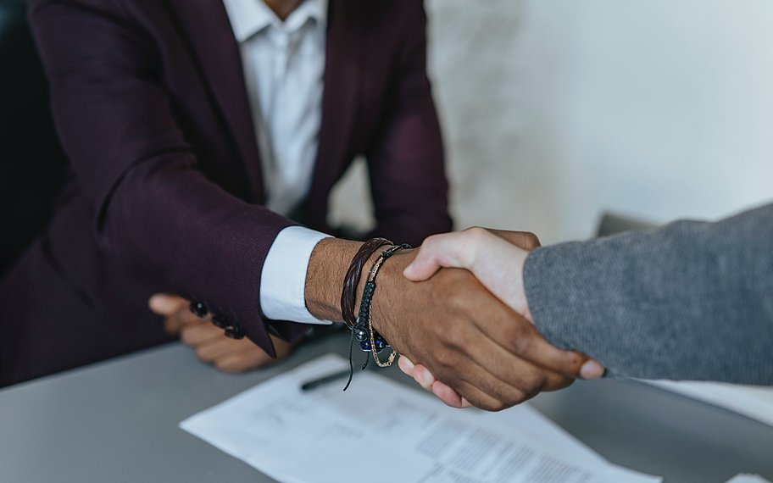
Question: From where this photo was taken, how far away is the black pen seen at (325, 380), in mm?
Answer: 1195

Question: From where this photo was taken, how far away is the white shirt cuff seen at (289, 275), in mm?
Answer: 1065

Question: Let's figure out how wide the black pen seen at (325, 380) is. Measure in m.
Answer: 0.008

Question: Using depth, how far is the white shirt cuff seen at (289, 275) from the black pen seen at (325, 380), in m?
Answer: 0.172

